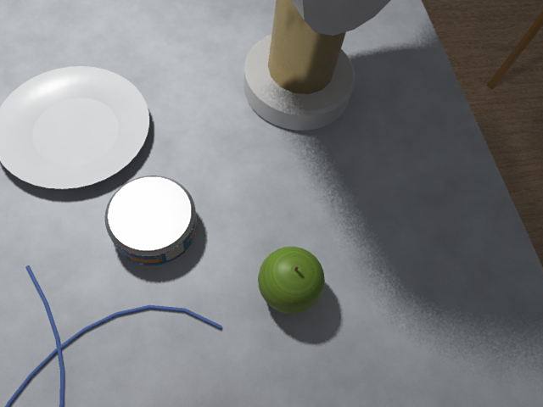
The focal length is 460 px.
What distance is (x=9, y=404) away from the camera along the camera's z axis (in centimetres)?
37.7

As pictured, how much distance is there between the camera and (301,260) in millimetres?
404

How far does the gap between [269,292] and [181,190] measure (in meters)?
0.133

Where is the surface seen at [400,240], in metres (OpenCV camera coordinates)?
(0.136, 0.039, 0.485)

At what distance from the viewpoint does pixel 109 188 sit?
478mm

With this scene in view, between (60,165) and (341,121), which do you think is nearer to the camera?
(60,165)

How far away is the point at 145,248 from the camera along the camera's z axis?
0.416 meters

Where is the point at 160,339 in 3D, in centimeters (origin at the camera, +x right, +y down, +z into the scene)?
(-10.1, 12.4, 41.5)

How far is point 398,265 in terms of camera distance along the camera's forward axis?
471mm

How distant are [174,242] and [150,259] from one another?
0.028m

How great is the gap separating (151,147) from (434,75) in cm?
37.1

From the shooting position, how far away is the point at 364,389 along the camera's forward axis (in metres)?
0.413

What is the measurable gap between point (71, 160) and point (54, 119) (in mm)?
60

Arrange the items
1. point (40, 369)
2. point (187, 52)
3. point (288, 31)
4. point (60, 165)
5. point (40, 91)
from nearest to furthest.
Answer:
point (40, 369), point (288, 31), point (60, 165), point (40, 91), point (187, 52)

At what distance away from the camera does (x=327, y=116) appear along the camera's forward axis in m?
0.522

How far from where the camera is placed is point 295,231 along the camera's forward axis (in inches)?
18.78

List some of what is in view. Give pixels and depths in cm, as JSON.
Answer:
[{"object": "plate", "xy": [70, 127], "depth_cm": 50.3}, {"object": "can", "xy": [151, 220], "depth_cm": 42.9}]

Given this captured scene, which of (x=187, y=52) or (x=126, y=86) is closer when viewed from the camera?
(x=126, y=86)
